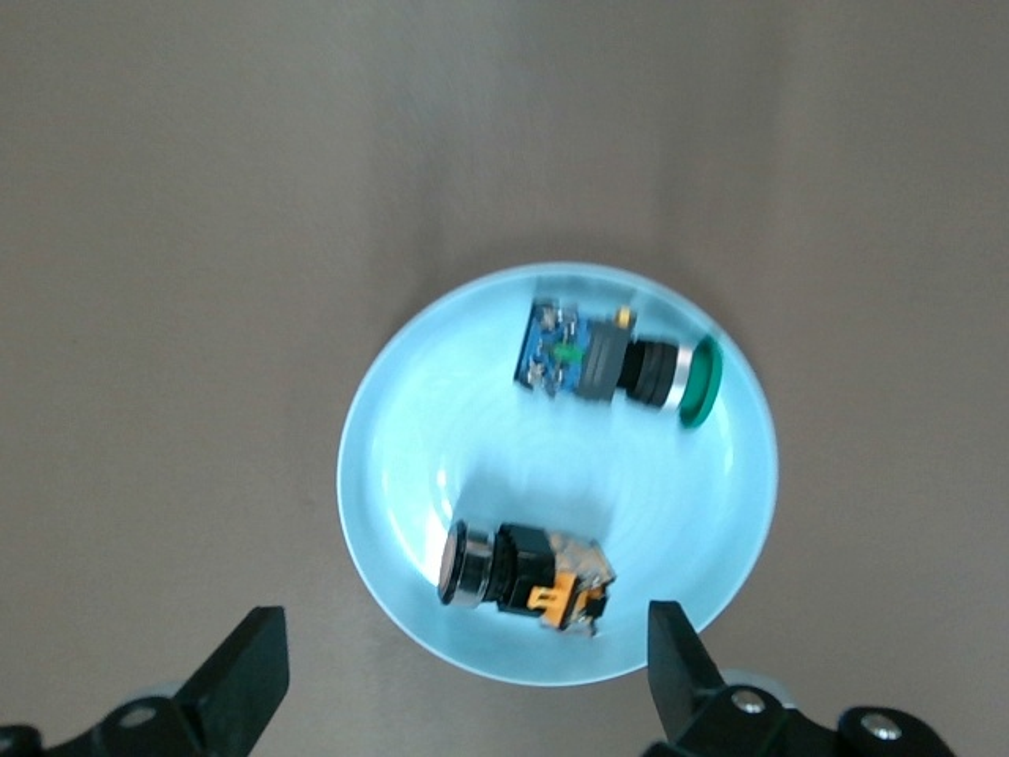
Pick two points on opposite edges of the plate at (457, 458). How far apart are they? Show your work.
Physical size ~ 18.4 cm
Opposite edges: (369, 592), (742, 355)
Size in pixels = sqrt((742 - 369)**2 + (592 - 355)**2) = 442 px
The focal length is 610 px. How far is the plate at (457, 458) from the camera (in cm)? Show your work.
Distance = focal length * physical size / size in pixels = 610 * 18.4 / 442 = 25.4 cm
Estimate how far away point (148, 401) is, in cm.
26.4
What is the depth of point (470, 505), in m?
0.275
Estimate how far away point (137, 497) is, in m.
0.272
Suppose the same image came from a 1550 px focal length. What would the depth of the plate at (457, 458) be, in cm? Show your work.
Distance = focal length * physical size / size in pixels = 1550 * 18.4 / 442 = 64.5 cm
